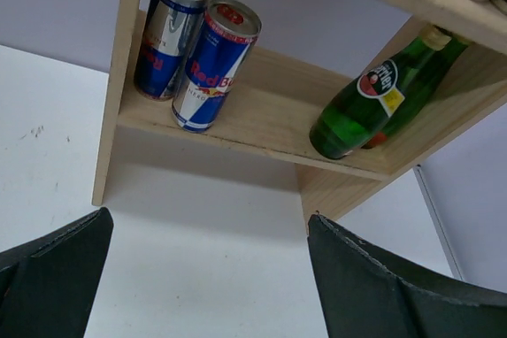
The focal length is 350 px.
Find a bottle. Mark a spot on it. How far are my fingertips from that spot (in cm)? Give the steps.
Where the fingertips would meet: pixel (208, 220), depth ≈ 14.9 cm
Bottle: pixel (362, 108), depth ≈ 38.5 cm
Forward = object depth - fingertip depth = 38.5 - 14.9 = 23.6 cm
Right of the fingertips ≈ 16.2 cm
Down from the fingertips ≈ -9.7 cm
Straight-line distance = √(forward² + right² + down²) = √(23.6² + 16.2² + (-9.7)²) = 30.2 cm
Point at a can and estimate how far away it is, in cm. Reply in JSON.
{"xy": [230, 28], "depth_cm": 29.0}
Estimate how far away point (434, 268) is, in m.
0.732
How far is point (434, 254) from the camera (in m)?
0.755
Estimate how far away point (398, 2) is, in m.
0.265
